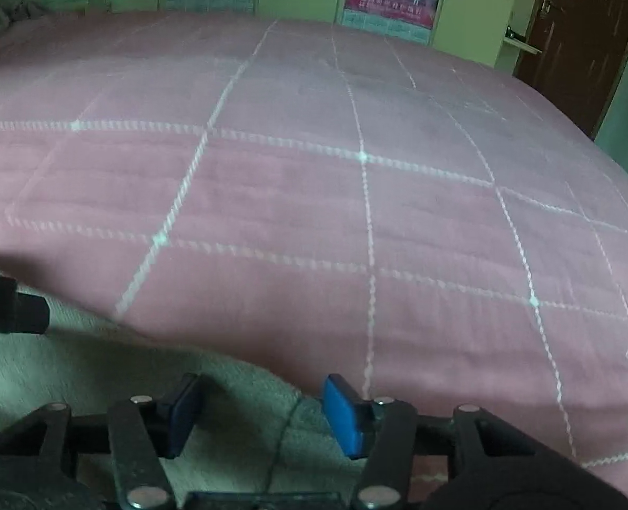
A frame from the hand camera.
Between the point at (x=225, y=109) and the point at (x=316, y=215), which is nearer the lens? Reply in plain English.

The point at (x=316, y=215) is closer.

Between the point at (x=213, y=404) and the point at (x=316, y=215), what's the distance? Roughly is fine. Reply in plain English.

roughly 18cm

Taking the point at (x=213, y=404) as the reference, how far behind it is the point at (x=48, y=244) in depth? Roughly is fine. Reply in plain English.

9cm farther.

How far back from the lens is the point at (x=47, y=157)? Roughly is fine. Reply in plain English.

About 30cm from the camera.

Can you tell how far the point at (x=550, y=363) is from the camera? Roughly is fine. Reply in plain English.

Estimated at 23cm.

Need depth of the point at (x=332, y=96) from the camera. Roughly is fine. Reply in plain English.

Looks like 50cm.

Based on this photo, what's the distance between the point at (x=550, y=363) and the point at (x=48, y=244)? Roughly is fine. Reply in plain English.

It comes to 36cm.

